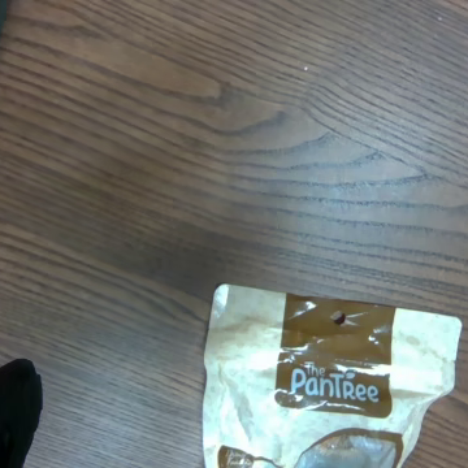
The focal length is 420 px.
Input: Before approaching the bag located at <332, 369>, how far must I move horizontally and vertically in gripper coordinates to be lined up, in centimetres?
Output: right: 5, then down: 12
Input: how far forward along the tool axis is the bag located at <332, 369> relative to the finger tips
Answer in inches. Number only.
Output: 5
